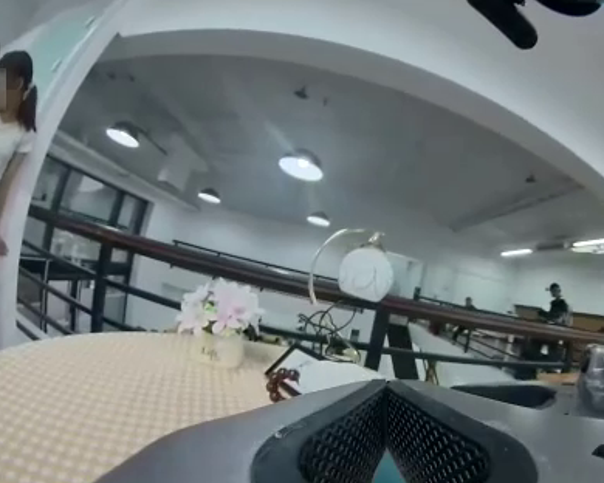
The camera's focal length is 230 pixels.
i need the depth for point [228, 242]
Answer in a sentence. That's 224.6 inches.
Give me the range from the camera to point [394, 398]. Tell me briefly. 3.2 inches or so.
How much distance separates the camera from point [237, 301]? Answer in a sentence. The depth is 19.9 inches.
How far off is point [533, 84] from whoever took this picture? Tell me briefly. About 35.4 inches.
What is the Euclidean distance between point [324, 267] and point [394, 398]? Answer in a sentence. That's roughly 212.3 inches.
